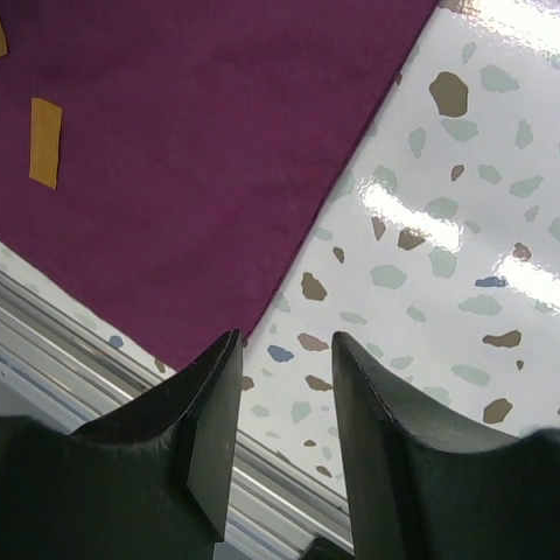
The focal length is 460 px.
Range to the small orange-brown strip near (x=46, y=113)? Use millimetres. About 302 millimetres.
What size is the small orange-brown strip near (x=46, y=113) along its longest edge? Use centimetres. I'd say 5.7 centimetres.
